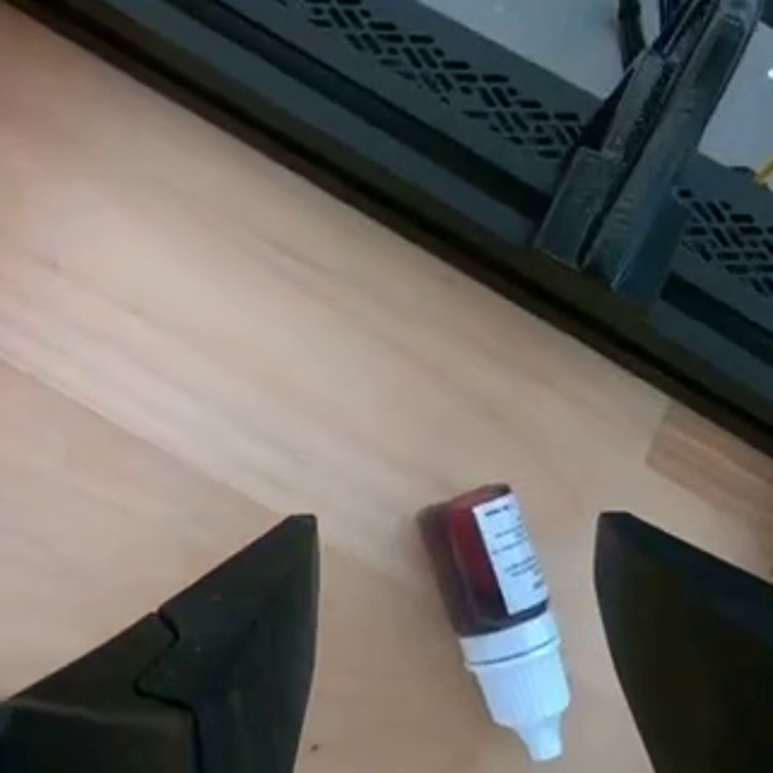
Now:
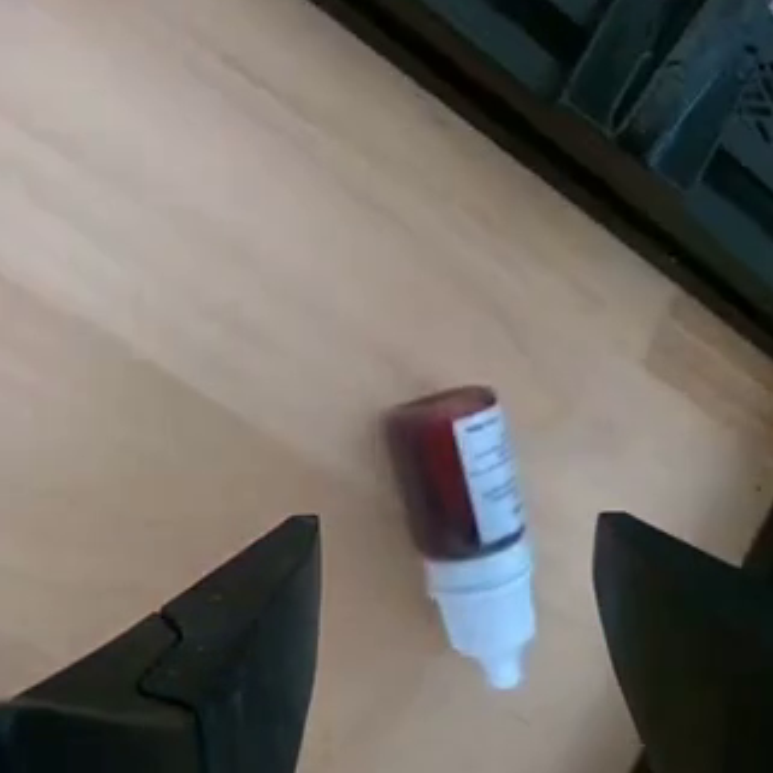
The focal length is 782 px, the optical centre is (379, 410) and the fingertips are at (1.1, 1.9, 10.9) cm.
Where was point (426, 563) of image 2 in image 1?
[461, 640]
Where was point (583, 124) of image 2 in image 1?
[554, 263]
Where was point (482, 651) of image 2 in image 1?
[521, 720]
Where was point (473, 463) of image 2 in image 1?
[493, 542]
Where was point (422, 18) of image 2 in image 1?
[426, 202]
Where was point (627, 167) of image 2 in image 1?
[600, 297]
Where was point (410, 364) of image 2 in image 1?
[439, 473]
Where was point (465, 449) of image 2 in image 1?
[486, 529]
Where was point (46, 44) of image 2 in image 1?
[137, 243]
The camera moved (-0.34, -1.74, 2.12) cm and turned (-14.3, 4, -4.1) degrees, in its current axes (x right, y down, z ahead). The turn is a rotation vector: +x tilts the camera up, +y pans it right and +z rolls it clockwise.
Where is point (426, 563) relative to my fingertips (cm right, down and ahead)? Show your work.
In image 1: (461, 640)
Lens distortion: small
Corrected for the turn = (461, 640) rotated by (14.3, -4, 4.1) degrees = (395, 441)
Shift in y = 441 - 563 = -122 px
Pixels from centre = 441 - 410 = 31 px
Depth = (focal length · move down - pixels from centre · move ahead) / shift = (782 · (-1.74) - 31 · 2.12) / (-122) = (-1360.68 - 65.72) / (-122) = -1426.4 / (-122) = 11.7 cm
Right of the camera = (x - centre x) · depth / focal length = (426 - 379) · 11.7 / 782 = 0.7 cm
Down from the camera = (y - centre y) · depth / focal length = (563 - 410) · 11.7 / 782 = 2.3 cm
From the fingertips = (right, down, depth) - fingertips = (0.7, 2.3, 11.7) - (1.1, 1.9, 10.9) = (-0.4, 0.4, 0.8) cm
Between the fingers? maybe
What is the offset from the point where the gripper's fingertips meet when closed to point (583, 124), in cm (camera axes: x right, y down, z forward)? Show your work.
In image 1: (554, 263)
Lens distortion: small
Corrected for the turn = (554, 263) rotated by (14.3, -4, 4.1) degrees = (527, 63)
Shift in y = 63 - 124 = -61 px
Pixels from centre = 63 - 410 = -347 px
Depth = (focal length · move down - pixels from centre · move ahead) / shift = (782 · (-1.74) - (-347) · 2.12) / (-61) = (-1360.68 - (-735.64)) / (-61) = -625.04 / (-61) = 10.2 cm
Right of the camera = (x - centre x) · depth / focal length = (583 - 379) · 10.2 / 782 = 2.7 cm
Down from the camera = (y - centre y) · depth / focal length = (124 - 410) · 10.2 / 782 = -3.7 cm
From the fingertips = (right, down, depth) - fingertips = (2.7, -3.7, 10.2) - (1.1, 1.9, 10.9) = (1.6, -5.6, -0.7) cm
Between the fingers? no
